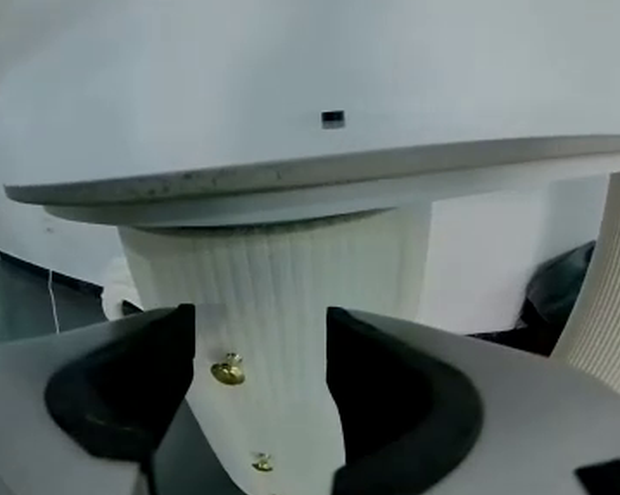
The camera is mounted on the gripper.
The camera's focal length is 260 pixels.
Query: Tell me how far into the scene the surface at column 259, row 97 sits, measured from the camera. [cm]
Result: 58.1 cm
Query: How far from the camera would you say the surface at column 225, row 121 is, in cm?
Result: 62.0 cm
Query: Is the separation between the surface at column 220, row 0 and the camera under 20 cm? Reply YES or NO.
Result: NO
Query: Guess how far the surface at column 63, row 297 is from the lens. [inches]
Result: 42.3 in
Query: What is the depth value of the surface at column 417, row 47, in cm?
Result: 48.7 cm
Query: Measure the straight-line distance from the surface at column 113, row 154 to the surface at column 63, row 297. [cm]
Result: 97.5 cm
